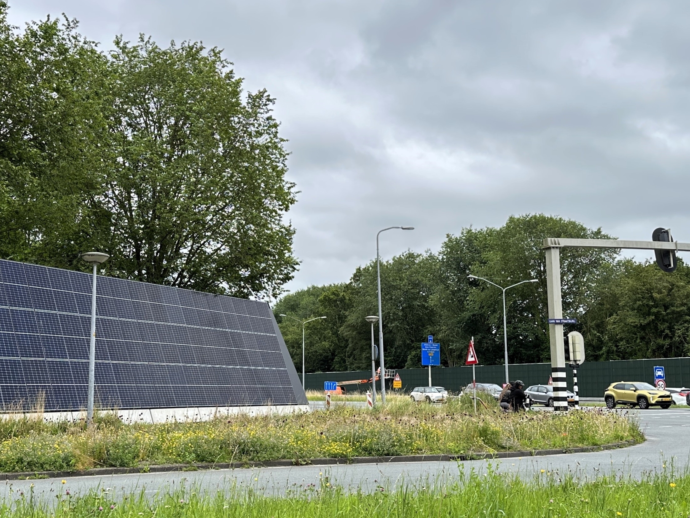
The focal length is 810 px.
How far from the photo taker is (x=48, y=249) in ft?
122

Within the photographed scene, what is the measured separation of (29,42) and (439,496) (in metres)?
26.1

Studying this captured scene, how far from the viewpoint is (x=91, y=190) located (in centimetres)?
3417

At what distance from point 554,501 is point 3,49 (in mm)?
25904

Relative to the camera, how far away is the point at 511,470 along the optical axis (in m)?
12.3

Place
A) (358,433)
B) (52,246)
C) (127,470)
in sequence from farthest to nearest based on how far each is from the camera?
1. (52,246)
2. (358,433)
3. (127,470)

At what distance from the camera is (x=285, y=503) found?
7531 millimetres

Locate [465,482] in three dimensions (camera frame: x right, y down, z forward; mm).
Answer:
(1345, 2486, 9055)

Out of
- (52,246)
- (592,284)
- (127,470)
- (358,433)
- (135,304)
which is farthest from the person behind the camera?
(592,284)

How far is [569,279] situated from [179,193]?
4980cm

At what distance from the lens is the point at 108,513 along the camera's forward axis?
21.0 feet

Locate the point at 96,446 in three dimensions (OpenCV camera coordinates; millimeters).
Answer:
(-4345, 3278, 14016)

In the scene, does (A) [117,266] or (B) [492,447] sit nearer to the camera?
(B) [492,447]

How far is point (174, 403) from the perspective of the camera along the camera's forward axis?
23.8 metres

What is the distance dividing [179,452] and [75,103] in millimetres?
18740

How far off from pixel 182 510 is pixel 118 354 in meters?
17.7

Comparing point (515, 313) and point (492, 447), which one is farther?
point (515, 313)

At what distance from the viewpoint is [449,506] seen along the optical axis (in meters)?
7.26

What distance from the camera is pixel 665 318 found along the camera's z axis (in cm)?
7245

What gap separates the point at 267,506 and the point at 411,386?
2764 inches

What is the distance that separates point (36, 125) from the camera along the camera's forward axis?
92.8ft

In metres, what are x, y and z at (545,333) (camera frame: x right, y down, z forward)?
(19.25, 7.17, 78.06)

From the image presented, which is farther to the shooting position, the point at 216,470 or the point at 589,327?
the point at 589,327
